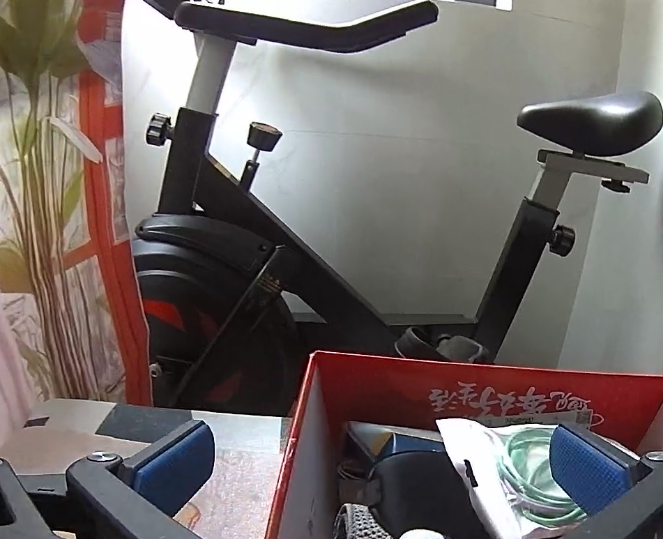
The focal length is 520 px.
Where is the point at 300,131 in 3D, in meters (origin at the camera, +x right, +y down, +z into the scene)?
(-0.069, -0.290, 1.071)

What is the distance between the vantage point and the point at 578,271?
1.154 meters

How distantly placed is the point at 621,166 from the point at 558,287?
464 millimetres

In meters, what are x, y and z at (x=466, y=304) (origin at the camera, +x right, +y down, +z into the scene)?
(0.314, 0.080, 1.184)

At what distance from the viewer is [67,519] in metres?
0.081

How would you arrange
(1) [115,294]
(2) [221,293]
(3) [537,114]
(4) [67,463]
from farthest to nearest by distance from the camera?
(2) [221,293]
(3) [537,114]
(1) [115,294]
(4) [67,463]

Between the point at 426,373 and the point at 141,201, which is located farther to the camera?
the point at 141,201

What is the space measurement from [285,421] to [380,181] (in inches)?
27.33

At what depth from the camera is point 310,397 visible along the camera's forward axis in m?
0.349

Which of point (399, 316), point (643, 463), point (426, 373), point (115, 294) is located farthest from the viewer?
point (399, 316)

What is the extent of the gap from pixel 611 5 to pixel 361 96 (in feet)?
1.953

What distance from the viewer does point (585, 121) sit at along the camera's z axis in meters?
0.715

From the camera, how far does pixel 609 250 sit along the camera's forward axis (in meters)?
1.019

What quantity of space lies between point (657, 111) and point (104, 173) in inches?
31.54

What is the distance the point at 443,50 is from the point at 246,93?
41.6 cm

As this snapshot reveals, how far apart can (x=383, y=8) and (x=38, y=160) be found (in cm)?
76.0

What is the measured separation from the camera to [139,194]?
1.097m

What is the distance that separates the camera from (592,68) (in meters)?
0.970

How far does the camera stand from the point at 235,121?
1.073 metres

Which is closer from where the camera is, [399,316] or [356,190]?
[399,316]

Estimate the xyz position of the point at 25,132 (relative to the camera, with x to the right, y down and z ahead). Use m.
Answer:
(-0.312, -0.142, 0.450)

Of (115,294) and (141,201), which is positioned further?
(141,201)

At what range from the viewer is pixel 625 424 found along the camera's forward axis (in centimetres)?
37.7
